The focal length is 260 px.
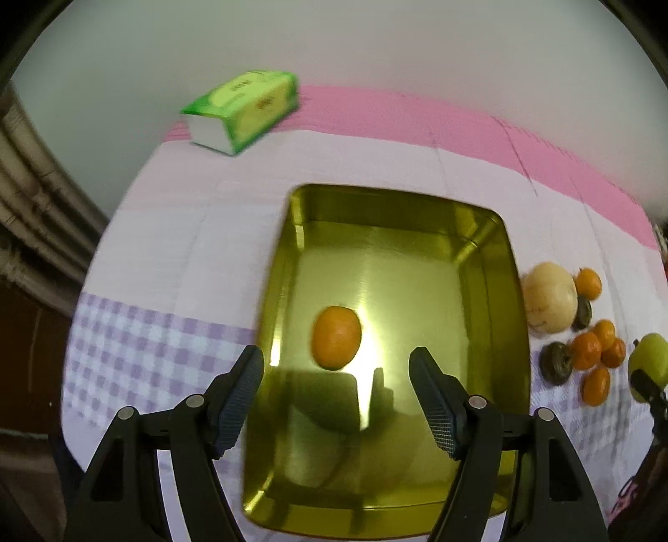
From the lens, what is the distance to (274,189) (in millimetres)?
244

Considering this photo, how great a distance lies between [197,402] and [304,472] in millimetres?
124

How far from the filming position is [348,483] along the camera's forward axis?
0.143 metres

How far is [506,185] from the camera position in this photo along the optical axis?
26.4cm

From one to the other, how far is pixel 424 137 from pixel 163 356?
1.267ft

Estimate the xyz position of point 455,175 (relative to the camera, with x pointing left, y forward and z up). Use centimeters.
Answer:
(-14.3, 26.3, 12.7)

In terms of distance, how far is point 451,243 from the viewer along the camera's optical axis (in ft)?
0.729

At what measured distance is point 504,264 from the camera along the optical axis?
0.173 meters

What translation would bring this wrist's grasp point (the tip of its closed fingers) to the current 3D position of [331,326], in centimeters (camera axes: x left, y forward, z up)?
(0.2, 2.9, 0.7)

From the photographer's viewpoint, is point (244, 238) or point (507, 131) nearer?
point (244, 238)

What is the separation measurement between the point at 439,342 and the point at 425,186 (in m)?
0.165

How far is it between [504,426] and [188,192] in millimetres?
327

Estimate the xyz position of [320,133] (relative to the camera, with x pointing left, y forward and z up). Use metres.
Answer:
(0.018, 0.285, 0.189)

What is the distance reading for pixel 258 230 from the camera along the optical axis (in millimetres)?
222

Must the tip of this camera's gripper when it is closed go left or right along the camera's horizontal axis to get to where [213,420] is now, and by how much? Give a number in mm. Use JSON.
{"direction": "left", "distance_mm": 38}

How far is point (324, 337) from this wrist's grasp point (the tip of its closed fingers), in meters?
0.029

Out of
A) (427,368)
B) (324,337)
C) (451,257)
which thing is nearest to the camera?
(427,368)

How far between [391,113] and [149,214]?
1.153 feet

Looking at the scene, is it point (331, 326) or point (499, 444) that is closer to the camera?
point (499, 444)

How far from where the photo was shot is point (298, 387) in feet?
0.565

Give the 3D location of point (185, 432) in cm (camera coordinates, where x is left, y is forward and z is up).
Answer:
(4.5, 5.7, -4.5)

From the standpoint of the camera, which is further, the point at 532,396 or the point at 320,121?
the point at 320,121

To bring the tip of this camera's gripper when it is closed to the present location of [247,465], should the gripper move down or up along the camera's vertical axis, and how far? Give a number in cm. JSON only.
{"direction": "down", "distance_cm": 7.0}

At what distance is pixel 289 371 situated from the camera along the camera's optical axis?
177 millimetres

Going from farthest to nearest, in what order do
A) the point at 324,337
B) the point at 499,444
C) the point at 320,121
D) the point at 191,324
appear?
1. the point at 320,121
2. the point at 191,324
3. the point at 324,337
4. the point at 499,444

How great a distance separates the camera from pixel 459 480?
44mm

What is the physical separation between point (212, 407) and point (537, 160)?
514mm
